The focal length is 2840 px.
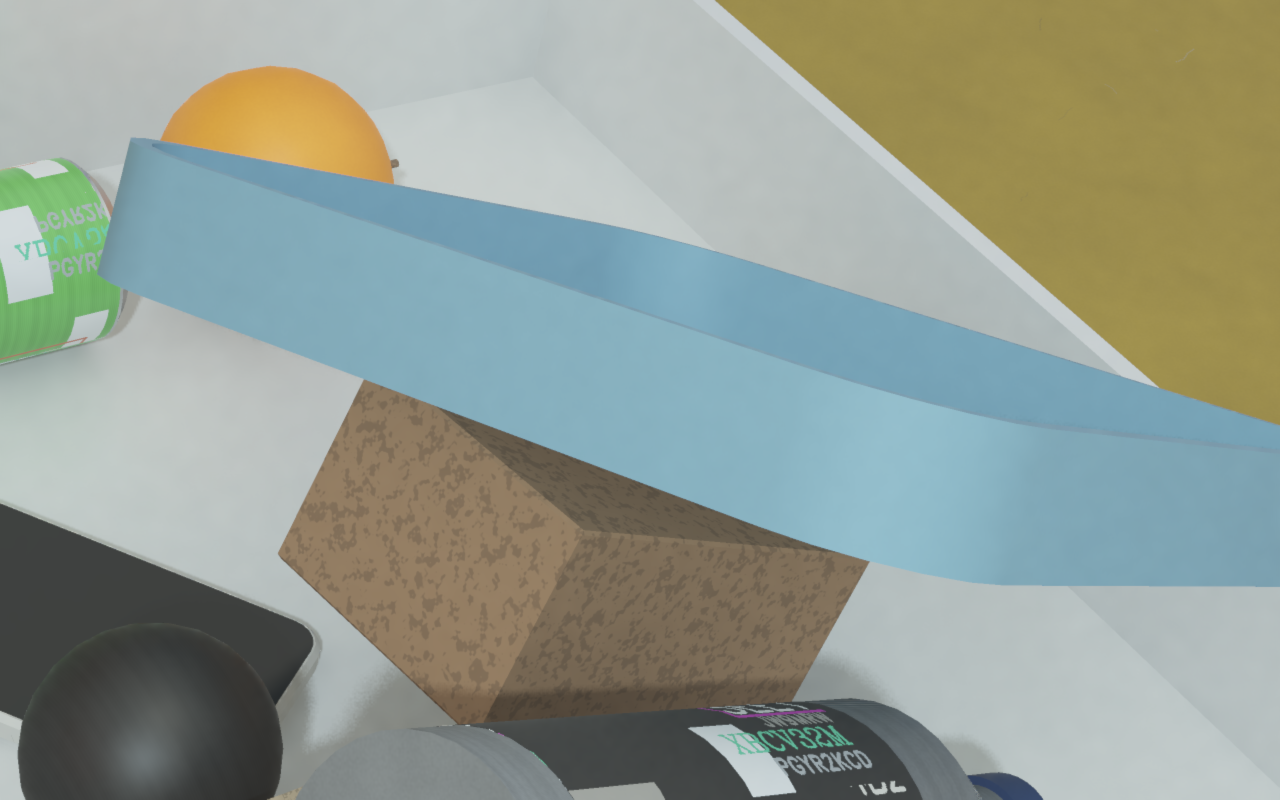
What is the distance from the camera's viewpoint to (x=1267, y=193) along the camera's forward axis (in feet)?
3.41

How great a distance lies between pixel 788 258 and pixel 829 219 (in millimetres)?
26

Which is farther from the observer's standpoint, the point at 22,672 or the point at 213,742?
the point at 22,672

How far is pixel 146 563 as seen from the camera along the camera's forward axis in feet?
2.44

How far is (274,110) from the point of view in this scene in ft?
2.65

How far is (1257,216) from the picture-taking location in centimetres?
102.6

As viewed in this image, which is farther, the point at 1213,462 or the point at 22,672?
the point at 22,672

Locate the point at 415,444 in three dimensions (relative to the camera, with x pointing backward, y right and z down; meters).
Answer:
(-0.622, -0.049, 0.010)

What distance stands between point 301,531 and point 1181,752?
0.915 feet

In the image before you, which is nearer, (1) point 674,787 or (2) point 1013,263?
(1) point 674,787

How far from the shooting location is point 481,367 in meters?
0.57

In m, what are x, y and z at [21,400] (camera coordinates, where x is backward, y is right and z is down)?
(-0.797, -0.173, 0.000)

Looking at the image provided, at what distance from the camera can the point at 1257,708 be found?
0.79 metres

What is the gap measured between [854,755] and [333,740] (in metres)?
0.19

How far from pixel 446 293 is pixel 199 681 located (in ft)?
0.33

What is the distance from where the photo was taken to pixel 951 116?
103.4 centimetres

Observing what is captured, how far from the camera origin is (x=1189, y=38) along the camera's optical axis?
44.10 inches
